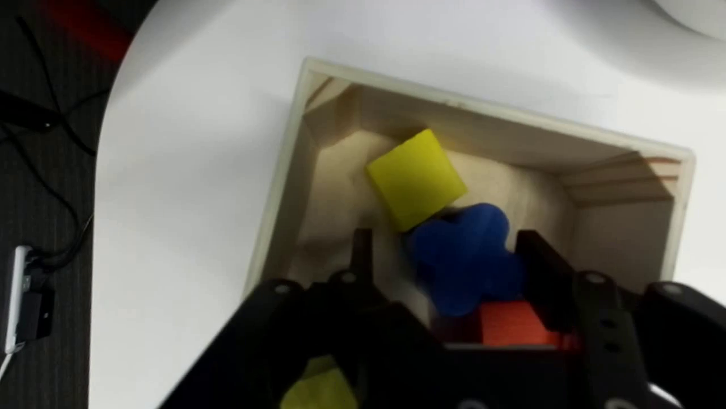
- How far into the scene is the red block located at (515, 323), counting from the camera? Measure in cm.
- I'd estimate 15.3cm.
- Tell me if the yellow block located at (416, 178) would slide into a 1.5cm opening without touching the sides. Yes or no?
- No.
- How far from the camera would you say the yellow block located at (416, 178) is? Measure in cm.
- It's about 16.0cm away.
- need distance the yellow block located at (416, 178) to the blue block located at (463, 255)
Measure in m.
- About 0.034m.
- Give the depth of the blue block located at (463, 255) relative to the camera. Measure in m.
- I'd say 0.153m.
